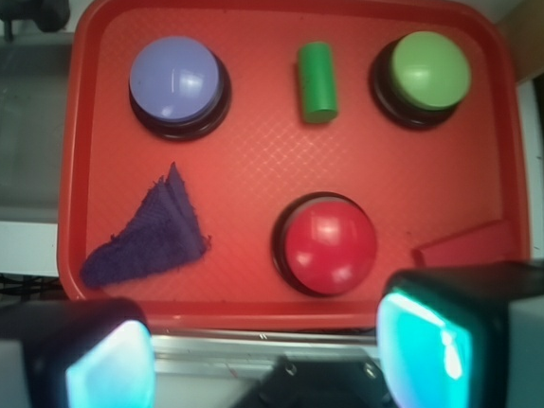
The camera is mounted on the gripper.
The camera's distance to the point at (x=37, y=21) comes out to 24.7 centimeters.
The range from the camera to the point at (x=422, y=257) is 25.8 centimeters.
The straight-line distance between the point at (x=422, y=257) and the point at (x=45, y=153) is 33.5 centimeters.
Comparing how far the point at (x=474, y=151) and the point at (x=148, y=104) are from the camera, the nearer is the point at (x=148, y=104).
